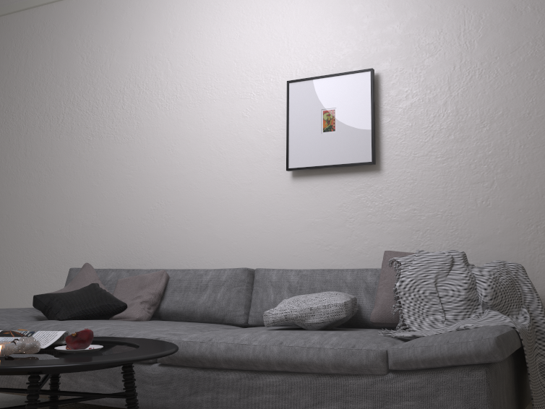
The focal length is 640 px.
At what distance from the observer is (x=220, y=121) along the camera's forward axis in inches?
170

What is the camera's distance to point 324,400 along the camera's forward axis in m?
2.52

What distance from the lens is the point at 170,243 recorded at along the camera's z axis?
4.41 m

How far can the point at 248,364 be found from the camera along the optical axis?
269 cm

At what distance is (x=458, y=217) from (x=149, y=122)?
91.0 inches

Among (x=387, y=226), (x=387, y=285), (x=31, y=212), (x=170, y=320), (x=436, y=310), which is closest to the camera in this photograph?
(x=436, y=310)

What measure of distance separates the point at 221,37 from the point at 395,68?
1301mm

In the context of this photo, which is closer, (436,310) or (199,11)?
(436,310)

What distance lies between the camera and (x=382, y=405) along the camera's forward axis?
2406 millimetres

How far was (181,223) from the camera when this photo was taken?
14.4 ft

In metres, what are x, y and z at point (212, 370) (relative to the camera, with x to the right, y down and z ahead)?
(-0.26, 0.71, 2.80)

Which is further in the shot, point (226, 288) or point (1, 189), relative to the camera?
point (1, 189)

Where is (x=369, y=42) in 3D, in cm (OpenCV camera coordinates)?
(59, -98, 383)

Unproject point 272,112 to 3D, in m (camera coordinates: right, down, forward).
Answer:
(0.00, -0.60, 4.12)

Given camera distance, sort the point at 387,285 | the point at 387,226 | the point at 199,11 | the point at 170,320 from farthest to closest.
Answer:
the point at 199,11 → the point at 170,320 → the point at 387,226 → the point at 387,285

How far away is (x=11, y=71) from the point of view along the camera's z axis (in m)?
5.41

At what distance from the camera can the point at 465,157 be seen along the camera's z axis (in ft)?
11.4

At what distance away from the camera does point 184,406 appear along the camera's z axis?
284cm

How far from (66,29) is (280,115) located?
2.17 meters

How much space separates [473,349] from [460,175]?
4.74 ft

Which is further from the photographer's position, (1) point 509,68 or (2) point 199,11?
(2) point 199,11

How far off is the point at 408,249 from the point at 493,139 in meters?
0.77

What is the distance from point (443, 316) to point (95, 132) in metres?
3.08
